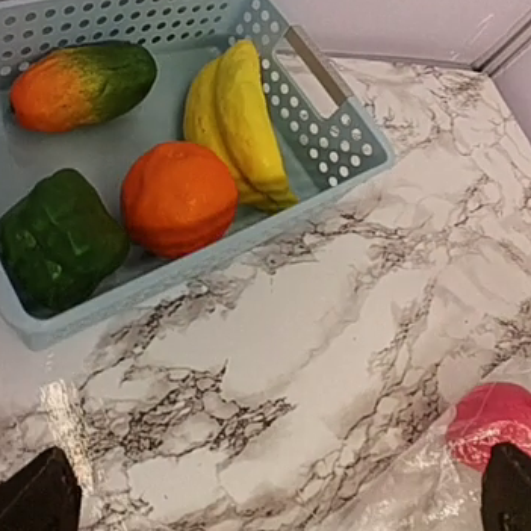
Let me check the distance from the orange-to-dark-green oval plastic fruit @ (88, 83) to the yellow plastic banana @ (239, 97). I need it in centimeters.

roughly 10.6 centimeters

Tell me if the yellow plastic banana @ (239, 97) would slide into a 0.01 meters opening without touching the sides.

no

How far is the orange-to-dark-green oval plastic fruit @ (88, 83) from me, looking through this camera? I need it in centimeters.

roughly 32.2 centimeters

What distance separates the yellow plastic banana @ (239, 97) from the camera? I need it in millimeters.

roughly 352 millimeters

